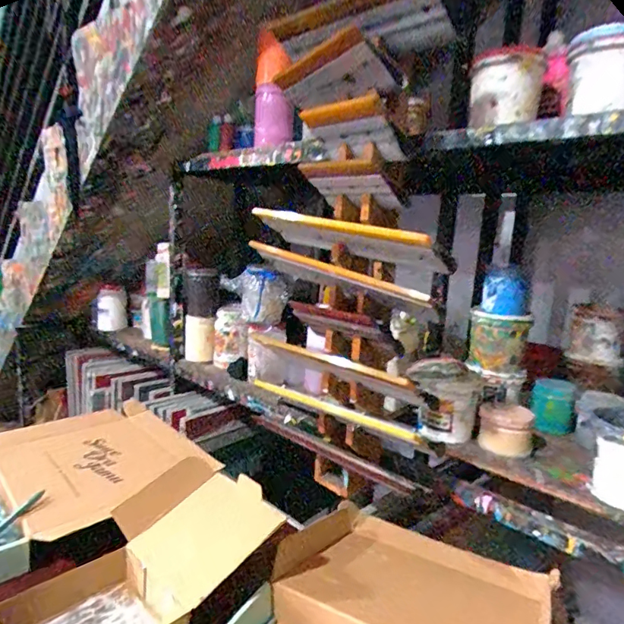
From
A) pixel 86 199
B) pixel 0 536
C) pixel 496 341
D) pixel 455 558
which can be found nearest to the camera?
pixel 0 536

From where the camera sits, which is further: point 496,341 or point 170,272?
point 170,272

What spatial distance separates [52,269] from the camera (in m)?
1.53

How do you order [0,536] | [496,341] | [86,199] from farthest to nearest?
[86,199] → [496,341] → [0,536]

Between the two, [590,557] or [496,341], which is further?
[496,341]

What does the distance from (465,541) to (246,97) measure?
37.00 inches

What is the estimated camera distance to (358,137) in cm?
73.1

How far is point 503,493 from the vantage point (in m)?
0.75

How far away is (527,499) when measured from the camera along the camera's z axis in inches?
28.54

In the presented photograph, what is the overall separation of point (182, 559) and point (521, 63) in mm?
885

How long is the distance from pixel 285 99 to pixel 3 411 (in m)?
2.08

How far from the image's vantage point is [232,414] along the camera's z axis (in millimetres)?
1165

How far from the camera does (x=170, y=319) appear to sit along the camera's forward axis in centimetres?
137.0

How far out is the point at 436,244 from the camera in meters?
0.95

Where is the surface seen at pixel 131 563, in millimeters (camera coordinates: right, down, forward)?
(-227, 317, 585)

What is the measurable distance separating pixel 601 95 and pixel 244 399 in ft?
3.04

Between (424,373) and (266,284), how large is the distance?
17.55 inches

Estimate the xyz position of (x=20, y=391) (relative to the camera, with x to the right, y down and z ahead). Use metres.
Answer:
(-1.305, 0.355, 2.079)

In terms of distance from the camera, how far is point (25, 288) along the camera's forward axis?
5.397 ft

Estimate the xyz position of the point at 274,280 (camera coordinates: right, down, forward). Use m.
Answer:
(-0.091, -0.077, 1.131)

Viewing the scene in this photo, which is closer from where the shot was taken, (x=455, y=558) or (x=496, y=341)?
(x=455, y=558)

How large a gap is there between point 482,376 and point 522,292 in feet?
0.64

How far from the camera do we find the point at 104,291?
1562 millimetres
